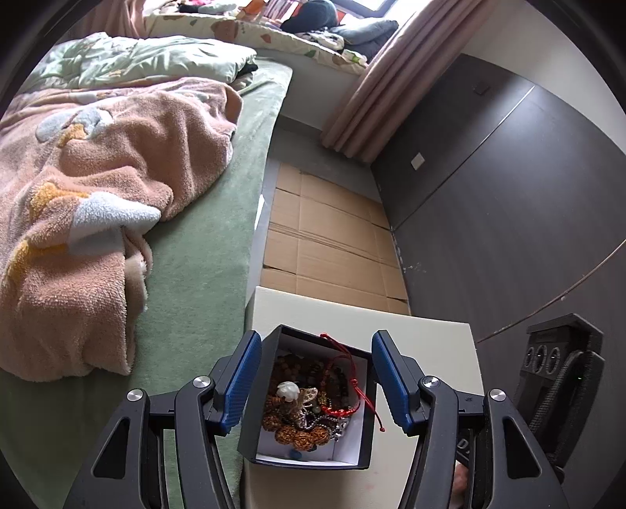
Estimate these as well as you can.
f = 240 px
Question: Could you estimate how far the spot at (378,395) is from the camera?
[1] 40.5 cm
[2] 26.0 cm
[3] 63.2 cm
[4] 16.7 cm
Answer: 2

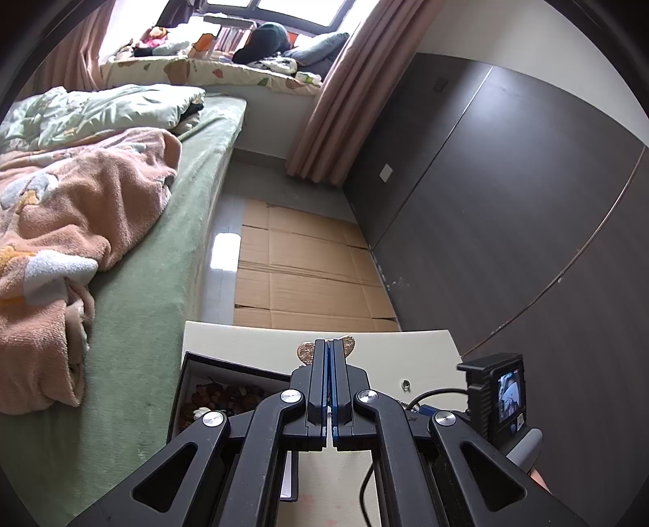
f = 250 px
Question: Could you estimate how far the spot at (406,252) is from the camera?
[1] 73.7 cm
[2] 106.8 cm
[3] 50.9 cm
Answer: 2

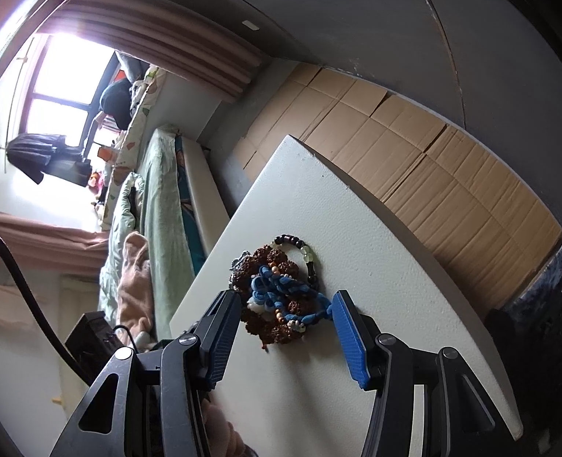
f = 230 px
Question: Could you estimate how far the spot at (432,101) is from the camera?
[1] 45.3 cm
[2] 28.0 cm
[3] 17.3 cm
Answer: 1

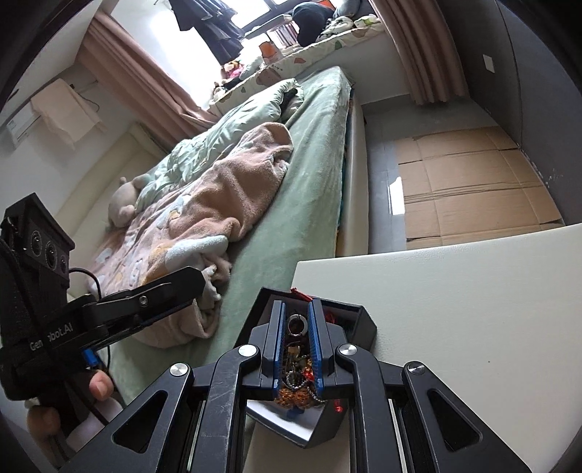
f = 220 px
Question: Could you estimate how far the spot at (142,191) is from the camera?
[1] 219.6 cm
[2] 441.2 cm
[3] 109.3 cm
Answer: 3

